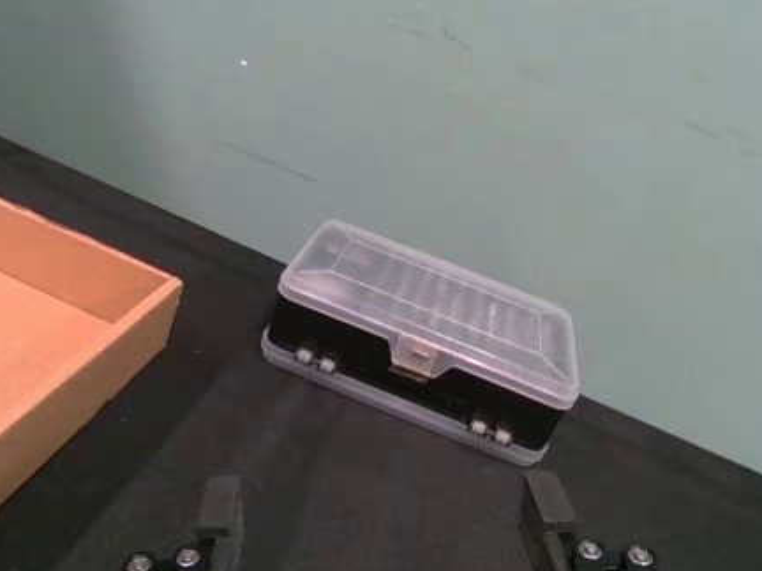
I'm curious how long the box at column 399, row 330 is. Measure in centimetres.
My estimate is 15.3 centimetres.
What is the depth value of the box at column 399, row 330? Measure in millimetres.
337 millimetres or so.
